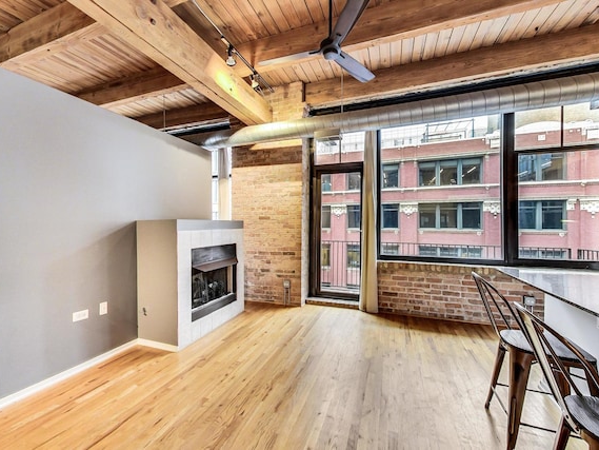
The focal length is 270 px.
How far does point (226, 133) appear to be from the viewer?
4.23m

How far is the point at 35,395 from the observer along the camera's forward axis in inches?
84.4

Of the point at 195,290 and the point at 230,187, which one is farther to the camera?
the point at 230,187

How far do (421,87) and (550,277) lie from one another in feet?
9.47

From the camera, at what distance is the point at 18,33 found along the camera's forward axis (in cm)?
274

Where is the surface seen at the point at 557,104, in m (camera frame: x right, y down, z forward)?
(2.74, -1.28, 3.04)

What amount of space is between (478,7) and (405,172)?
2.17 m

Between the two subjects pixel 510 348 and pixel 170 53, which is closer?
pixel 510 348

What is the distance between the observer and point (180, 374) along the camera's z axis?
250cm

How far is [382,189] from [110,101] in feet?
14.6

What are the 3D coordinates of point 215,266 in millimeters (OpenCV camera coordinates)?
(-1112, 537, 3539)

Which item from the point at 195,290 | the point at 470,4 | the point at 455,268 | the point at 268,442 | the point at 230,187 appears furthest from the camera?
the point at 230,187

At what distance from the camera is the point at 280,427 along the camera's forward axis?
188 centimetres

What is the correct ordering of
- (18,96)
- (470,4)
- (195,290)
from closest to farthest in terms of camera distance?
(18,96) → (470,4) → (195,290)

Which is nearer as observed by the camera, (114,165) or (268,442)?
(268,442)

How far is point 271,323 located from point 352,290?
5.35 ft

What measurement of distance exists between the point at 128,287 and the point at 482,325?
4581 mm

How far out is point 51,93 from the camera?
2.35 meters

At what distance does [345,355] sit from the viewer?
2.92 m

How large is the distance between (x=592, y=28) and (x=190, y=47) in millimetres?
4374

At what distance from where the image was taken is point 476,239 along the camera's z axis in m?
4.16

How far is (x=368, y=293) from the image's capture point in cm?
430

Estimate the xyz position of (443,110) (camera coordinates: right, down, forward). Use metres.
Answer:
(1.68, -1.35, 3.30)
